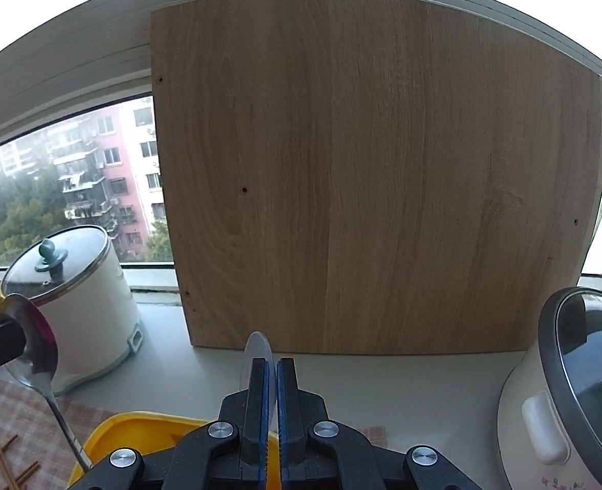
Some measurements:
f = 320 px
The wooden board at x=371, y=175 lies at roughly 29.5 centimetres from the camera.
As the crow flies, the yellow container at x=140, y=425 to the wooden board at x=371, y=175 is 28.5 centimetres.
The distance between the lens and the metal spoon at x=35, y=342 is 11.3 centimetres.
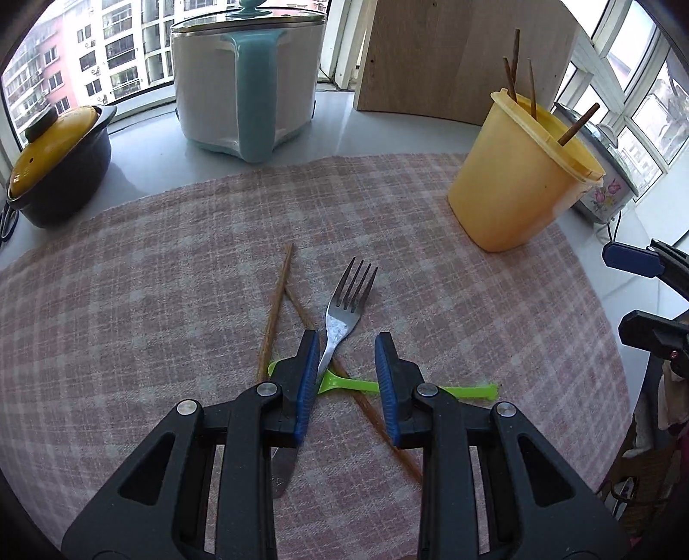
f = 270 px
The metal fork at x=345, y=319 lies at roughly 18.6 centimetres from the camera.
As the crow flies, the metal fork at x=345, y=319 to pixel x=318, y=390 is 5.4 centimetres.
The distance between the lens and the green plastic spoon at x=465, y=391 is 17.1 centimetres.
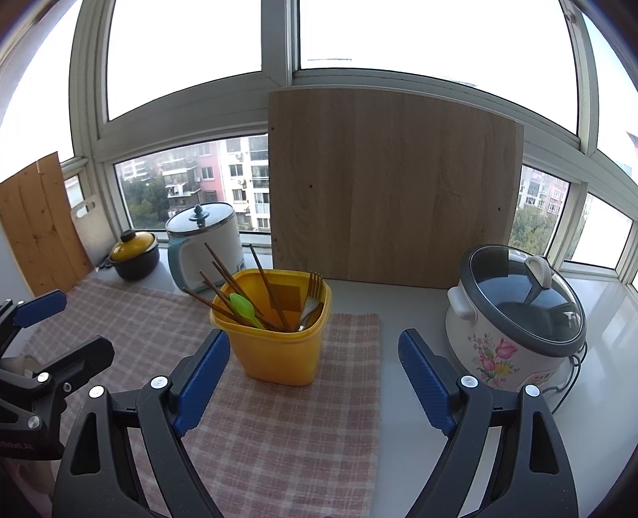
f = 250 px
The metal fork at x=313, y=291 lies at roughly 33.9 centimetres from the camera.
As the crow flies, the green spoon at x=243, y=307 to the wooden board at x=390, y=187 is 34.8 centimetres.
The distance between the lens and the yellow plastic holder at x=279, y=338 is 25.2 centimetres.
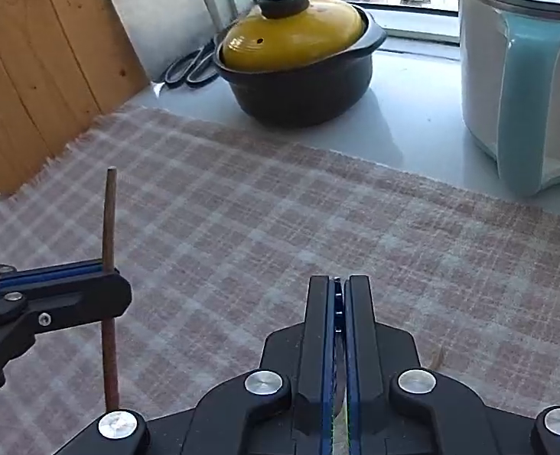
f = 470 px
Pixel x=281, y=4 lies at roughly 41.3 centimetres from the camera.
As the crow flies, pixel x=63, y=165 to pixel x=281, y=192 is 30.7 centimetres.
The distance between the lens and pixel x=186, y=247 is 38.7 centimetres.
